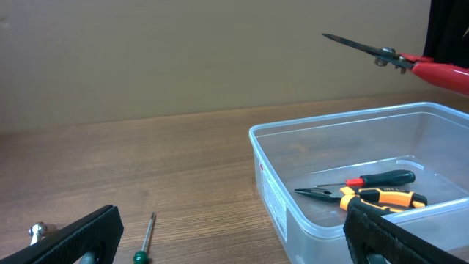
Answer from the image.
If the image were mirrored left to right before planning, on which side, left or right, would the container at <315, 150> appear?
left
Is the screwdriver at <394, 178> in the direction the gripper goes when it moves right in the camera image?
yes
